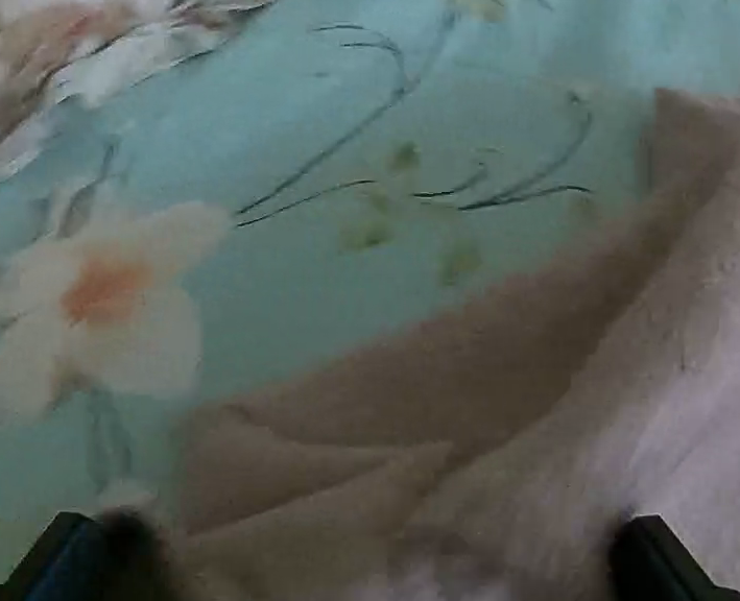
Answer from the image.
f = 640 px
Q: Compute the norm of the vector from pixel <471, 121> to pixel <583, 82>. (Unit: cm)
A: 5.2 centimetres or so.
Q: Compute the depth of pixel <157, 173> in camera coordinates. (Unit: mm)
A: Approximately 238 millimetres.
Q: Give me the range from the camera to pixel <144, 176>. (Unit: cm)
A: 23.8 centimetres from the camera.
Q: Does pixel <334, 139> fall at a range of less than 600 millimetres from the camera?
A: Yep.
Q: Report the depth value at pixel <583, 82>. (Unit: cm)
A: Roughly 23.8 centimetres from the viewpoint.
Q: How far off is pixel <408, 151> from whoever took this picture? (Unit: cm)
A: That's 22.7 centimetres.
